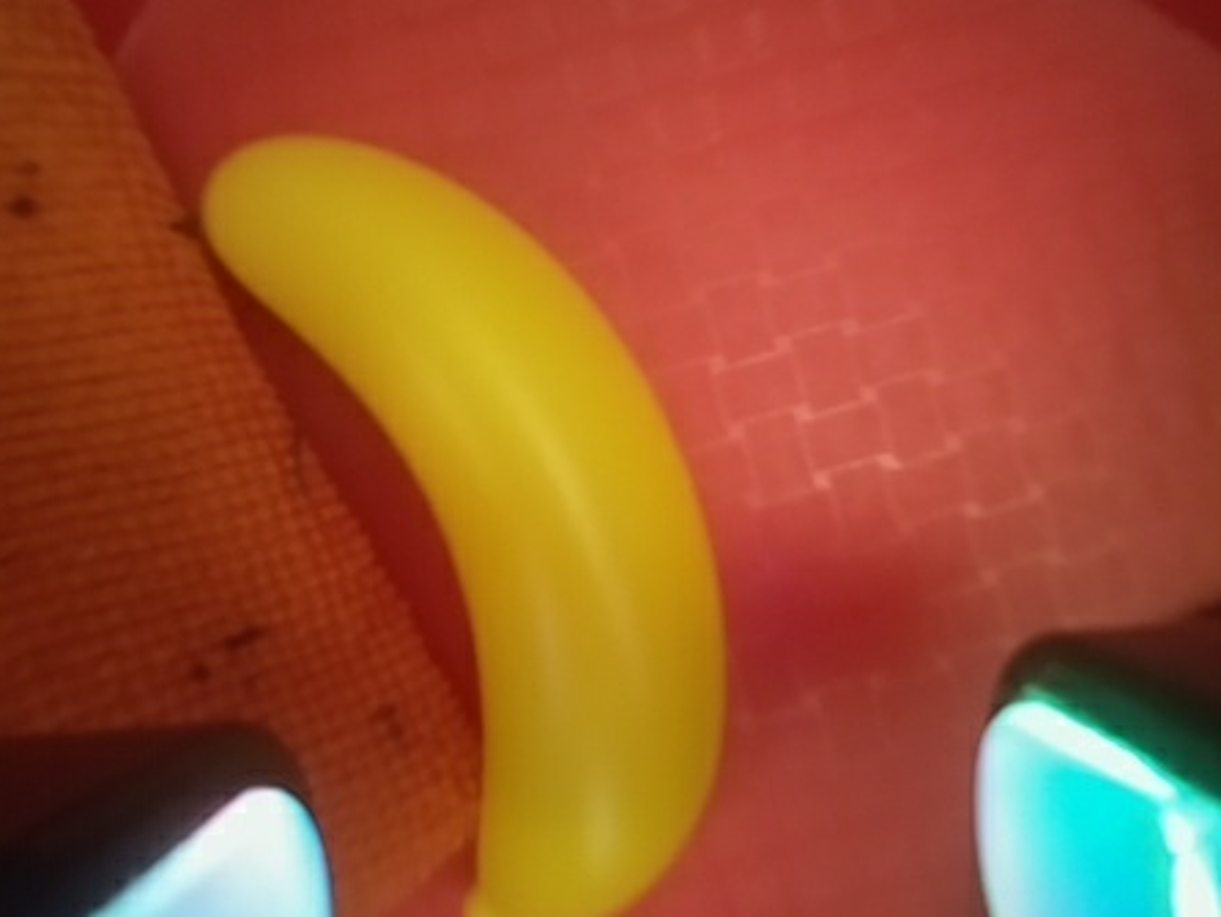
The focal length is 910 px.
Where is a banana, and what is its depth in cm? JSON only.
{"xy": [505, 537], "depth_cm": 8.4}
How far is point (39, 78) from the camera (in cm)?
7.9
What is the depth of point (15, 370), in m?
0.078
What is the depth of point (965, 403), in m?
0.105
